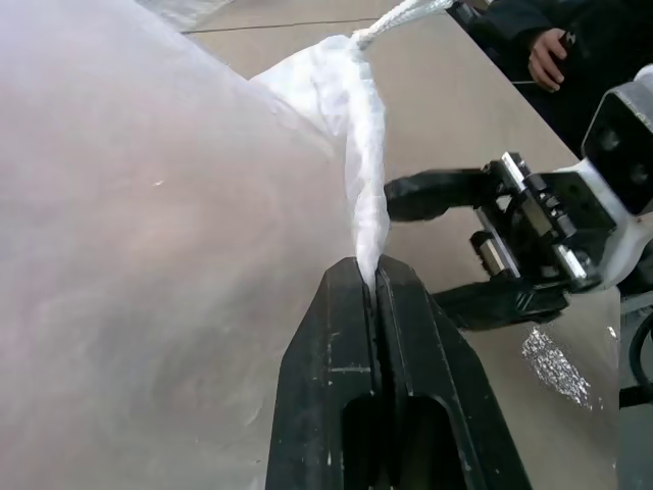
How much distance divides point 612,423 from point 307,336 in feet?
1.015

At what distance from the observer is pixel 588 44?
2.632 ft

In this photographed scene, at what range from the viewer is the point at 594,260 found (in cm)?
17.3

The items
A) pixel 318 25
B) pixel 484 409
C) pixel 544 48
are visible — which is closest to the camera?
pixel 484 409

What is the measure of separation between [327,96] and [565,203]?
0.115m

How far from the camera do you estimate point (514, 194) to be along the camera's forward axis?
187mm

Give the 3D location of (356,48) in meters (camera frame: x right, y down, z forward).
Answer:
(0.009, -0.062, 0.125)

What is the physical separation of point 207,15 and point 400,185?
0.181 m

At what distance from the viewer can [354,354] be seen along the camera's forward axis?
0.203 ft

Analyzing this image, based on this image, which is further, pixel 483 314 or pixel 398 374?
pixel 483 314

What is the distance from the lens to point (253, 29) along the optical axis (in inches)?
11.42

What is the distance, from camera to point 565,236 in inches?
6.36

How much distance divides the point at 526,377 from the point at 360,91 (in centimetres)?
22.2

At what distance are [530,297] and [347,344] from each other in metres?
0.128

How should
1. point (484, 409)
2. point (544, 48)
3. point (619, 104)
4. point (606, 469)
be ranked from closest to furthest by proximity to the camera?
point (484, 409), point (619, 104), point (606, 469), point (544, 48)

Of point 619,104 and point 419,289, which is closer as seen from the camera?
point 419,289

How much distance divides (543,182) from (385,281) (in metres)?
0.137

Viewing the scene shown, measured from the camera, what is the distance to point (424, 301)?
0.233 ft

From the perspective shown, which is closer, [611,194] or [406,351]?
[406,351]

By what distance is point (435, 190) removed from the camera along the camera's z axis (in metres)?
0.195

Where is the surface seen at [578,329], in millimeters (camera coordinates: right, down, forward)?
(200, 66, 316)

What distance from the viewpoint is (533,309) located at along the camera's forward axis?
6.46 inches

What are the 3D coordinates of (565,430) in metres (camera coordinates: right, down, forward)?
(0.149, 0.115, 0.247)
